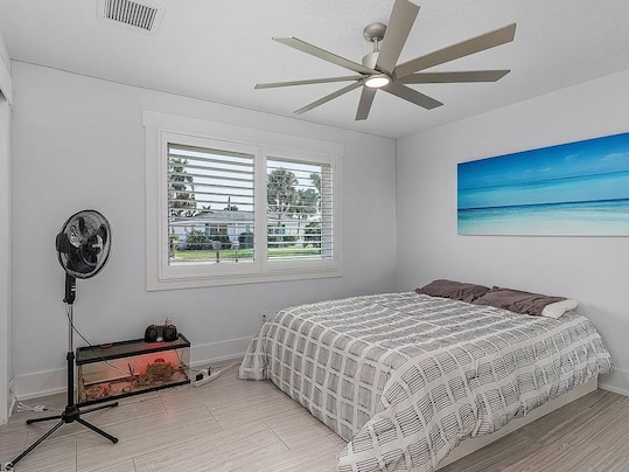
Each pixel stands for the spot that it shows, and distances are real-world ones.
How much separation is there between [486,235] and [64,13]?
12.9 ft

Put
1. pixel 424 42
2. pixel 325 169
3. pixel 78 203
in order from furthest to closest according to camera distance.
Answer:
pixel 325 169 → pixel 78 203 → pixel 424 42

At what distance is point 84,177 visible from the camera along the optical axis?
2.93m

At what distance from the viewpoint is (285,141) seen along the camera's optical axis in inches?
155

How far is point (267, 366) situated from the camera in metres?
3.06

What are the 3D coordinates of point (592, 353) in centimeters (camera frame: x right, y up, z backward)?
(210, -89, -282)

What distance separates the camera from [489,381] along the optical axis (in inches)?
83.2

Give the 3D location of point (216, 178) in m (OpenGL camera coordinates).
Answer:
(-0.96, 0.56, -3.54)

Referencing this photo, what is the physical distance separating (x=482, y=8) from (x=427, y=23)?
30cm

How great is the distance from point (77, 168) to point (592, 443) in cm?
404

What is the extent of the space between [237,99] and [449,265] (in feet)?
9.61

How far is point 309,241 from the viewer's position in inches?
164

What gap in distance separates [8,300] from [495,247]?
4.19 m

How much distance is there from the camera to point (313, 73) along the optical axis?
9.51ft

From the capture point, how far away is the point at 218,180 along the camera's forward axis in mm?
3549

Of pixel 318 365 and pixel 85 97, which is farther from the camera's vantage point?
pixel 85 97

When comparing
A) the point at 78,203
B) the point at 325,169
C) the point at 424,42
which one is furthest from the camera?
the point at 325,169

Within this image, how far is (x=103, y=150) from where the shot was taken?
300cm

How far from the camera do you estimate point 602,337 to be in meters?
3.04

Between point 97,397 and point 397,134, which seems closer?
point 97,397

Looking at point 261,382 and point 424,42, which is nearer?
point 424,42

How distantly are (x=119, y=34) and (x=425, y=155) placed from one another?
344 centimetres

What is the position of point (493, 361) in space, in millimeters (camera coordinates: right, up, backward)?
(1050, -738, -2181)
